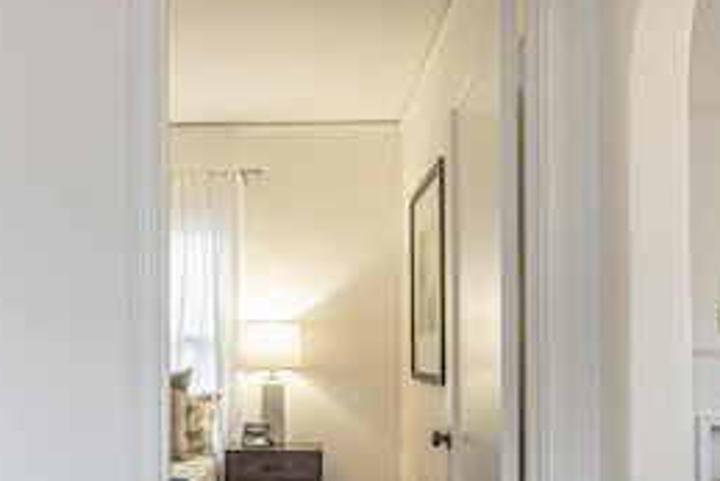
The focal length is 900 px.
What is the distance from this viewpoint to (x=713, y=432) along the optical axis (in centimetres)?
541

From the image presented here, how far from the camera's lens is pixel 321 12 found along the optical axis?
145 inches

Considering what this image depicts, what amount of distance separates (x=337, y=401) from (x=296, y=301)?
642 millimetres

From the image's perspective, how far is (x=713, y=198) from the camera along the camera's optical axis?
5521 mm

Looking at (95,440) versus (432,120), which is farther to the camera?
(432,120)

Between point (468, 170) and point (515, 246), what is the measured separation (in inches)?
26.5

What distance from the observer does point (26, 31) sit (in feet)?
6.19

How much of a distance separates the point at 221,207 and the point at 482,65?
2907 mm

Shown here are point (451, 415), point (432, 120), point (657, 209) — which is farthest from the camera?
point (432, 120)

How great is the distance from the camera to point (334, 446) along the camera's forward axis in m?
5.21

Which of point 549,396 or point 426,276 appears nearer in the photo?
point 549,396

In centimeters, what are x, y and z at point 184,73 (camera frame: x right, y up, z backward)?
(-86, 79, -441)

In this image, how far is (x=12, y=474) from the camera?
5.82ft

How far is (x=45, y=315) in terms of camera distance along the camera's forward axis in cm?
182

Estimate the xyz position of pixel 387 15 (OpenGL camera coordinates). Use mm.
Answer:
(95, 875, -3745)

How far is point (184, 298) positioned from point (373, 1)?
224cm

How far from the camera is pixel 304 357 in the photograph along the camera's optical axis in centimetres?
527

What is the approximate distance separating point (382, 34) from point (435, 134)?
0.47 meters

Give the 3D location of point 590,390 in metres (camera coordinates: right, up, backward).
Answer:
(0.47, -0.31, -1.88)

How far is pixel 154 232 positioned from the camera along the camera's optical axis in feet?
6.12

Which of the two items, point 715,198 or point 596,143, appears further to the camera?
point 715,198

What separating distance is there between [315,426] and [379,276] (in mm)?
963

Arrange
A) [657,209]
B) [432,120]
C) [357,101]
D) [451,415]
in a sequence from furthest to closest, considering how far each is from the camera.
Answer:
1. [357,101]
2. [432,120]
3. [451,415]
4. [657,209]
